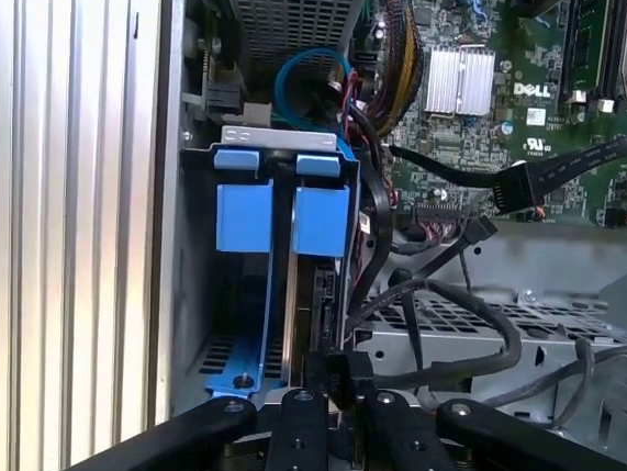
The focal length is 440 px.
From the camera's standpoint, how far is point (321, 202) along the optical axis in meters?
0.17

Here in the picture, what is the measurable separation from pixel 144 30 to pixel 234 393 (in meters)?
0.26

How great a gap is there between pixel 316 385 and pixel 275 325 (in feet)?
0.27

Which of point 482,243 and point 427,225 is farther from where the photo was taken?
point 482,243

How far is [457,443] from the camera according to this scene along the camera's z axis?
0.328ft

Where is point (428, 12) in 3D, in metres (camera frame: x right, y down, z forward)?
(0.078, -0.151, 0.295)

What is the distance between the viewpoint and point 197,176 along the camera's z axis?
0.18 meters

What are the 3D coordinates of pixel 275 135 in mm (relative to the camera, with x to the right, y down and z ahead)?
(-15, -38, 166)

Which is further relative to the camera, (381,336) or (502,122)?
(502,122)

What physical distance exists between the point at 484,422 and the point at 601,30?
0.933ft

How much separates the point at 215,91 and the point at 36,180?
21.2cm

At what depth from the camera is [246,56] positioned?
21.7cm

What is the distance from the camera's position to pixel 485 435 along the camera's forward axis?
0.309 ft

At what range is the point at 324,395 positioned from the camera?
118 millimetres

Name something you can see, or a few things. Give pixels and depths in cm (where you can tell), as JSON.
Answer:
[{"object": "perforated metal cage", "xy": [458, 317], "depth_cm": 27.7}, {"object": "black cable", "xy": [465, 370]}, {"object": "disk", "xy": [321, 221], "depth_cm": 17.0}, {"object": "small black wire connector", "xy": [338, 366]}]

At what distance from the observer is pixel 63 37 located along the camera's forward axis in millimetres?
304

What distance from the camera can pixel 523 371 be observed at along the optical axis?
9.43 inches

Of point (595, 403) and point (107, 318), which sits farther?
point (107, 318)
